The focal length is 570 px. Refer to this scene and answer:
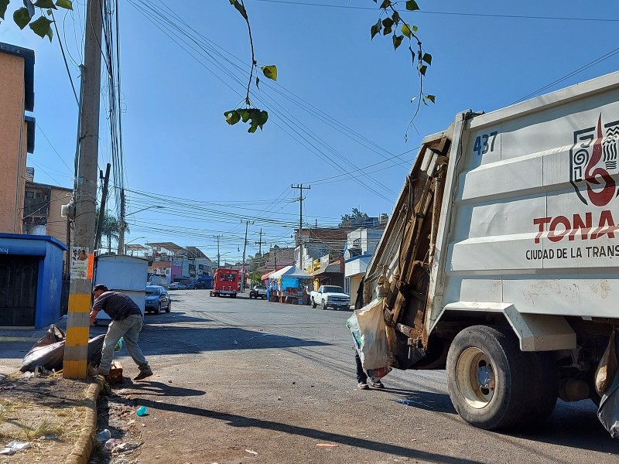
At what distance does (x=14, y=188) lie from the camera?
27.6 m

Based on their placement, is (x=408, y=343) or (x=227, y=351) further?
(x=227, y=351)

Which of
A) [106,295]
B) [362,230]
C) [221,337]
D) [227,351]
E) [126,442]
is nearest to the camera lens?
[126,442]

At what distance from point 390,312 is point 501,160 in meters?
2.46

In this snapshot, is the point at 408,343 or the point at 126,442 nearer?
the point at 126,442

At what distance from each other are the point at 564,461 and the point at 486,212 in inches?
94.9

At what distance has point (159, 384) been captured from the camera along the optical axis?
27.9 ft

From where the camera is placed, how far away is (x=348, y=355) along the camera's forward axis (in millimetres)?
12523

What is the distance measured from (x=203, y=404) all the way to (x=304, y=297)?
142ft

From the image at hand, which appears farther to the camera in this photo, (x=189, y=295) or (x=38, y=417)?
(x=189, y=295)

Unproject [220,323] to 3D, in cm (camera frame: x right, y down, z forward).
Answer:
(-348, 361, 2225)

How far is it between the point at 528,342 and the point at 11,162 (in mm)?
28016

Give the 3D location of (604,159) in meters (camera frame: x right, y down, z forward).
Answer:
(2.44, -0.60, 4.68)

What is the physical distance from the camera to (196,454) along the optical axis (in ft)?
16.2

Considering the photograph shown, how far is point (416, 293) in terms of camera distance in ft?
22.8

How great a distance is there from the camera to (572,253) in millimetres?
4812

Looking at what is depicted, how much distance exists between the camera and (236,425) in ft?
19.6

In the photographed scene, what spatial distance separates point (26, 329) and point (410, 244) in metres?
15.1

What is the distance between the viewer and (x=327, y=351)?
13219 millimetres

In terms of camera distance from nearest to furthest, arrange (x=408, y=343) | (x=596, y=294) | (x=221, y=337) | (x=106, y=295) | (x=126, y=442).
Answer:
(x=596, y=294), (x=126, y=442), (x=408, y=343), (x=106, y=295), (x=221, y=337)

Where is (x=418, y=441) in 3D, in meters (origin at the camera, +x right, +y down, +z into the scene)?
(1.03, 1.99, 5.37)

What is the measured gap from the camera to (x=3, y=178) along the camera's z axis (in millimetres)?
27203

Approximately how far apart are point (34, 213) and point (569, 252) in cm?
4015
